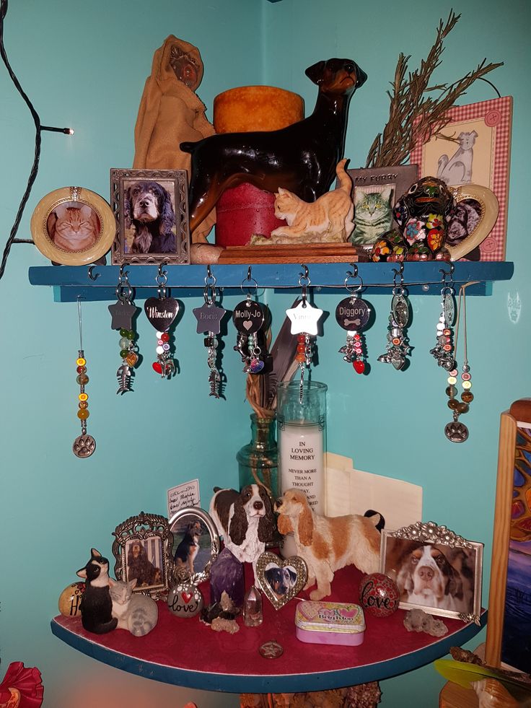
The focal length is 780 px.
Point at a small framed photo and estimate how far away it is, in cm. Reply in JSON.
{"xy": [473, 159], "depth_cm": 79.4}
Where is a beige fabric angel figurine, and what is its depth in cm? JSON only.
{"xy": [172, 114], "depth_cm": 84.6}
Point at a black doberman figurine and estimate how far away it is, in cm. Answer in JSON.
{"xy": [278, 148], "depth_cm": 80.3}
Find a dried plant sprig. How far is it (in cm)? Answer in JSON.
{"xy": [419, 105], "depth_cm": 82.2}
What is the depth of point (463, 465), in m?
0.864
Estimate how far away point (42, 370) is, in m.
0.807
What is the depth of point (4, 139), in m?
0.760
